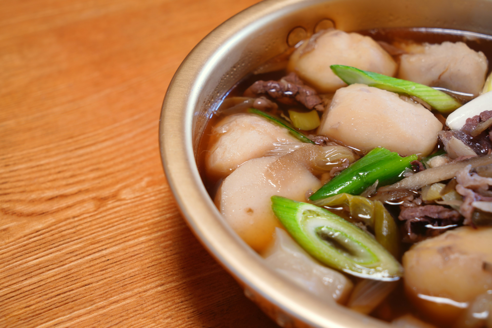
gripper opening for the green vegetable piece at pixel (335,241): 1.6 centimetres
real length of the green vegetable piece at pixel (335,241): 5.0 centimetres
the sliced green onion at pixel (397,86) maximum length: 5.7 centimetres
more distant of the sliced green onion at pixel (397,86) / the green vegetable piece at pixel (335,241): The sliced green onion
